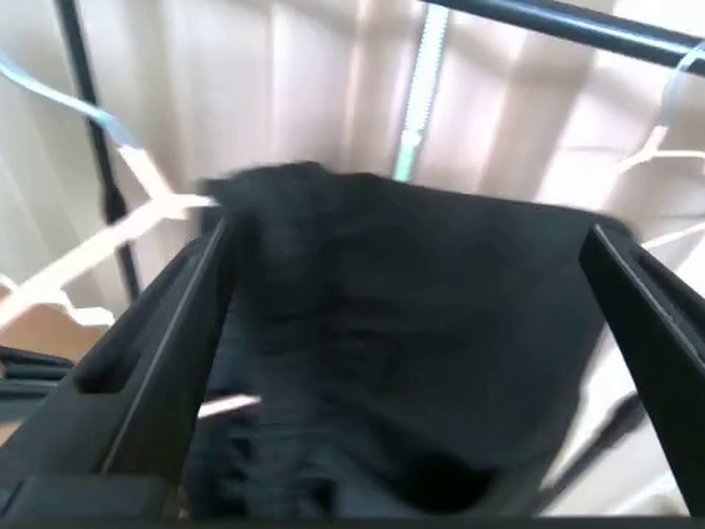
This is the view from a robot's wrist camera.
The spot at pixel column 655, row 171 is at a depth of 53.4 centimeters.
Measured from the camera, the spot at pixel column 417, row 147 is 64.4 centimeters away.
The camera is separated from the spot at pixel column 610, row 102 by 50.9 centimeters.
